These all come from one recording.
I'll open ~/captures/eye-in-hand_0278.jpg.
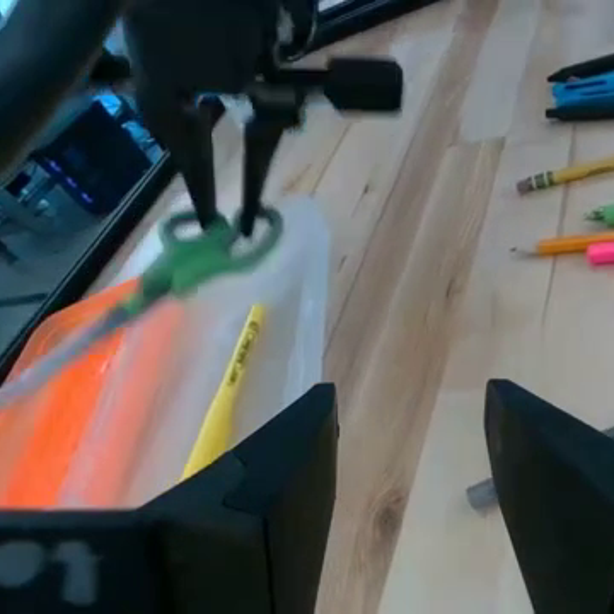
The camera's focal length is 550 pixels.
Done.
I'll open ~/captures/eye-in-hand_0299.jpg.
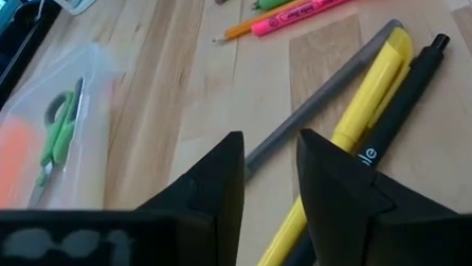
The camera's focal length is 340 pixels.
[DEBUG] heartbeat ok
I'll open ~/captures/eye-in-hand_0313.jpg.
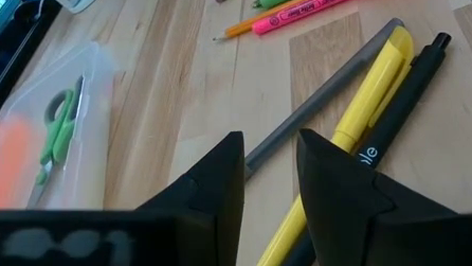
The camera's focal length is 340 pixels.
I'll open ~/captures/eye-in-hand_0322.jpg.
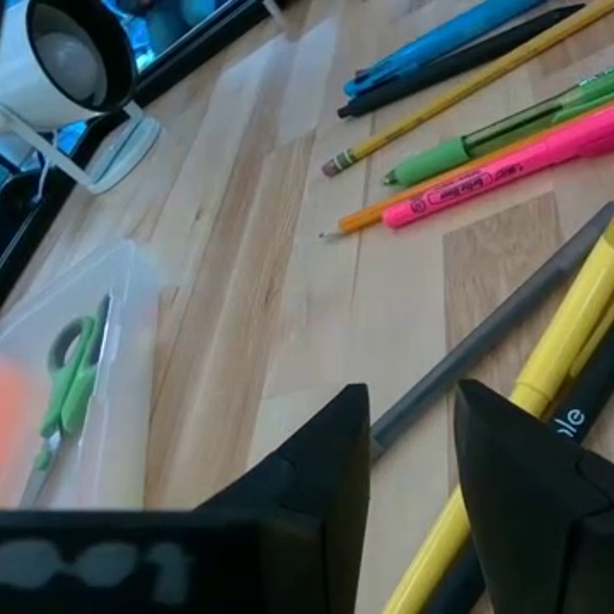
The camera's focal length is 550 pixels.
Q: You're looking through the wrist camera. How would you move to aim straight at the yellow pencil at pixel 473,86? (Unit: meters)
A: Right by 0.042 m; up by 0.068 m.
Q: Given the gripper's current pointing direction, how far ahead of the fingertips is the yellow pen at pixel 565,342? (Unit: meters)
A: 0.048 m.
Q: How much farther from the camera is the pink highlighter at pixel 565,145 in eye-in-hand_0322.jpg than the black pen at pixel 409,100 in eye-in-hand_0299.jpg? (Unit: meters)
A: 0.054 m.
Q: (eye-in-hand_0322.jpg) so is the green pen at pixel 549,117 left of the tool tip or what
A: No.
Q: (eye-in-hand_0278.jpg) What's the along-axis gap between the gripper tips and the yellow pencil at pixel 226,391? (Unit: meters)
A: 0.180 m.
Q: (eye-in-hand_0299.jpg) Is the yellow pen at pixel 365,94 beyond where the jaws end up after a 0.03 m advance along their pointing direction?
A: Yes.
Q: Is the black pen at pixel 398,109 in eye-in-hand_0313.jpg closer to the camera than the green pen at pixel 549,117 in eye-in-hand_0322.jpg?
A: Yes.
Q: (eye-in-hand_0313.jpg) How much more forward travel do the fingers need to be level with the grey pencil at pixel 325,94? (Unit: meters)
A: 0.071 m.
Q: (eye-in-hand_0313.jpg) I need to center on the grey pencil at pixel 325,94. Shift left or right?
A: Right.
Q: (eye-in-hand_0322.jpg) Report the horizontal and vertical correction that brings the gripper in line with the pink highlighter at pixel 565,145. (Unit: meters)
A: Right by 0.063 m; up by 0.044 m.
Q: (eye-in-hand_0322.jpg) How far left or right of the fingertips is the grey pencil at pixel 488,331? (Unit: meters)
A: Right by 0.030 m.
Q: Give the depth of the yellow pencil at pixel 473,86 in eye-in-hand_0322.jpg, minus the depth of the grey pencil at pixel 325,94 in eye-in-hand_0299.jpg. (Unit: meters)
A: 0.091 m.
